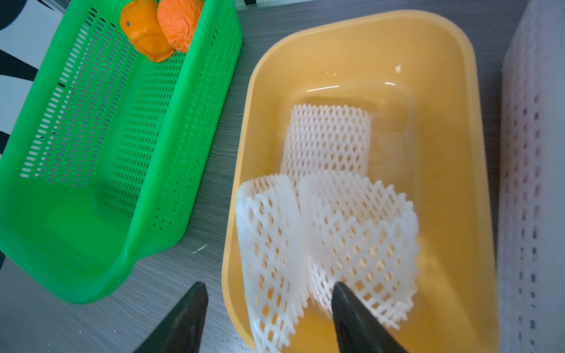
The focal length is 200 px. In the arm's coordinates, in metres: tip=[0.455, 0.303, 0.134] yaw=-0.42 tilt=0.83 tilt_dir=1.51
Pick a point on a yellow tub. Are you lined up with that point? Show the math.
Yellow tub: pixel (458, 153)
Spot straight below the gripper: (293, 278)
Offset right in the picture ≈ 0.110 m
Offset up in the picture ≈ 0.074 m
Picture right, in the arm's axes = (cos(yaw), sin(yaw)) = (cos(-0.42), sin(-0.42)) = (0.913, -0.408)
Picture up, in the arm's axes = (-sin(yaw), cos(yaw)) = (0.408, 0.913)
Move = offset right * picture right + offset up * picture up = 0.110 * (0.913, -0.408) + 0.074 * (0.408, 0.913) = (0.131, 0.023) m
Target = tip + move = (0.455, 0.303) + (0.131, 0.023) = (0.586, 0.326) m
Distance to move = sqrt(0.131^2 + 0.023^2) = 0.133 m
Lined up (within 0.02 m)? 0.133 >= 0.02, so no
